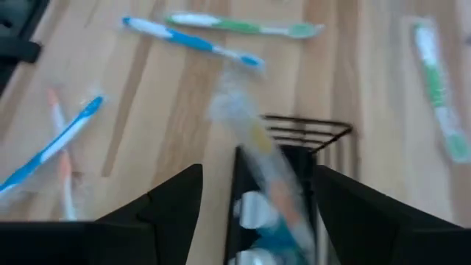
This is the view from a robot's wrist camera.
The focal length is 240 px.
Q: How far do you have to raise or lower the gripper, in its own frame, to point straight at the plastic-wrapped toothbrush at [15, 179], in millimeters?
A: Down by 64 millimeters
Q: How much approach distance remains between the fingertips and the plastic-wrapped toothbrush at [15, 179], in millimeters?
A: Approximately 98 millimeters
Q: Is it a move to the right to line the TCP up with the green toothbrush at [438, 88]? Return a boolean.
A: True
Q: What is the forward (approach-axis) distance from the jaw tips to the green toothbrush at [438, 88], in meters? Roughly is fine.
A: Approximately 0.19 meters
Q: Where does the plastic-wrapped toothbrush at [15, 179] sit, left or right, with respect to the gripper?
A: Left
